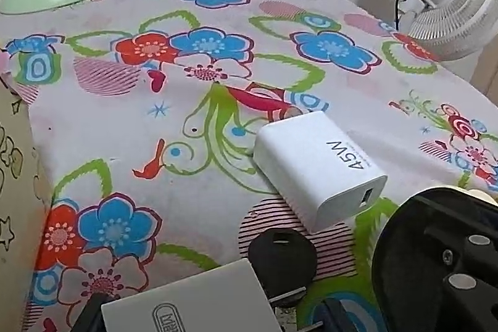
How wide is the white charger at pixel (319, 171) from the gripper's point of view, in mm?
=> approximately 61 mm
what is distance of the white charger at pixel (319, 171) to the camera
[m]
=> approximately 0.171 m
